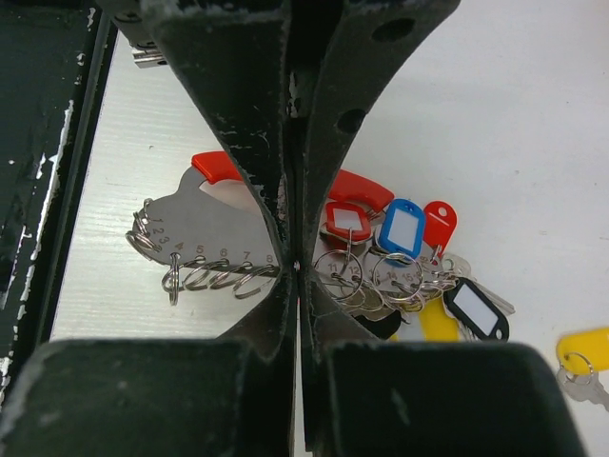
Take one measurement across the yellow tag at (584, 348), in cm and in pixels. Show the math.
Actual size ~ 2.3 cm
Opposite edges: (581, 332), (589, 373)
Size in the image = sqrt((589 - 581)**2 + (373 - 332)**2) = 42 px
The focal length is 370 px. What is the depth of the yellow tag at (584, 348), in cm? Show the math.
Depth = focal length * actual size / size in the image = 370 * 2.3 / 42 = 20.3 cm
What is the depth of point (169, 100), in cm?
22.8
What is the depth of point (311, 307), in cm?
9.7
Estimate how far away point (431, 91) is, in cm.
25.4
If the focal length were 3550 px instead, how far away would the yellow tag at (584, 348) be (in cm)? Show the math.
Depth = focal length * actual size / size in the image = 3550 * 2.3 / 42 = 194.4 cm
